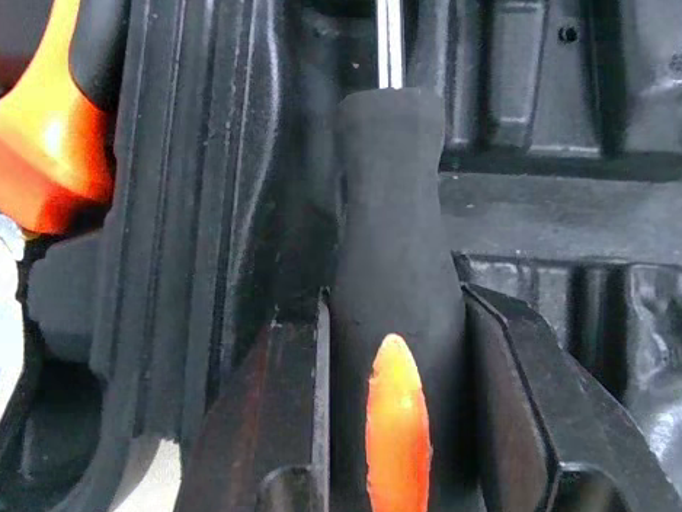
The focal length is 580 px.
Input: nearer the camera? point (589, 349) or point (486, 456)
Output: point (486, 456)
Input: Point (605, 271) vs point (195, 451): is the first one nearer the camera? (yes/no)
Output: No.
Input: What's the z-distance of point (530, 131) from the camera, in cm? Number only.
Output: 10.6
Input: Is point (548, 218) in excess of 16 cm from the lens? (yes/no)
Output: No.
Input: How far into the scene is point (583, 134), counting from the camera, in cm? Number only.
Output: 10.8
